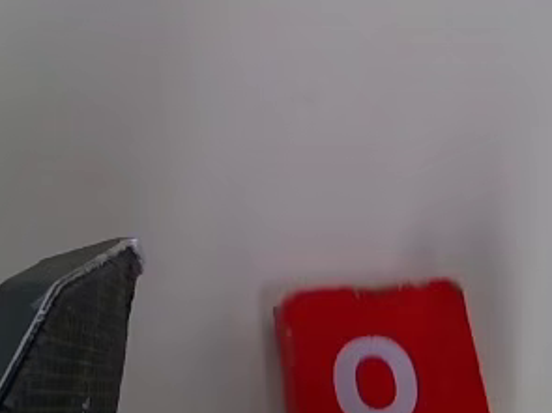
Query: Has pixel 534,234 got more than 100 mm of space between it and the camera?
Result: yep
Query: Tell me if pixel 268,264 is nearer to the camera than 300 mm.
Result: yep
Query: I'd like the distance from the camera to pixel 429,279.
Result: about 125 mm
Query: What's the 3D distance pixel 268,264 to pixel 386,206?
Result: about 25 mm
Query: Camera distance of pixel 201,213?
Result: about 119 mm
